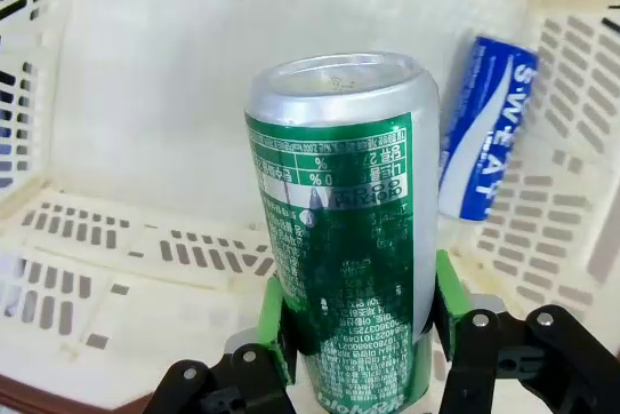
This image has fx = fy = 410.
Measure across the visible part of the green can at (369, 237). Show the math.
Physical size ~ 4.4 cm
Endpoints: (270, 237), (435, 237)
Size in the image = 435 - 270 = 165 px
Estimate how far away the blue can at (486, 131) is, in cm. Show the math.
Physical size ~ 4.7 cm
Endpoints: (451, 121), (514, 140)
Size in the image = sqrt((514 - 451)**2 + (140 - 121)**2) = 66 px
Depth = focal length * physical size / size in the image = 410 * 4.7 / 66 = 29.2 cm
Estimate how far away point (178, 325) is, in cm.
18.7
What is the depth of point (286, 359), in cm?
10.4
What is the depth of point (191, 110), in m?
0.287
